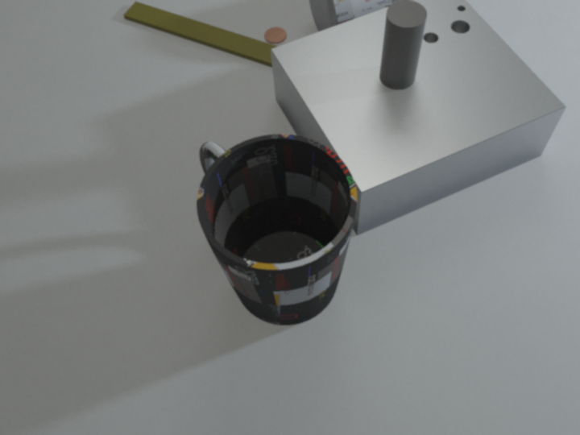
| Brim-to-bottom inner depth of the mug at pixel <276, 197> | 101 mm |
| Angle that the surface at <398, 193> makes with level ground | 90° |
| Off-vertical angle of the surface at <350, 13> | 20° |
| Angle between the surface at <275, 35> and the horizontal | 0° |
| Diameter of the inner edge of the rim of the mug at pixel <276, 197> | 85 mm |
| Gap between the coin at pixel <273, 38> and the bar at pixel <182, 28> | 5 mm |
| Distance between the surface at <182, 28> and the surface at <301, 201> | 250 mm |
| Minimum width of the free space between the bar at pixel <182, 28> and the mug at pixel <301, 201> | 151 mm |
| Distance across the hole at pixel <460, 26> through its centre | 15 mm |
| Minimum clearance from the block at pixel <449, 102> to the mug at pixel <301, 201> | 19 mm |
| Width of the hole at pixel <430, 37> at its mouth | 12 mm |
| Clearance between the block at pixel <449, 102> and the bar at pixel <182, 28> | 27 mm |
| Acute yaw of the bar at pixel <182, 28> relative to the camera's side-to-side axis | 26° |
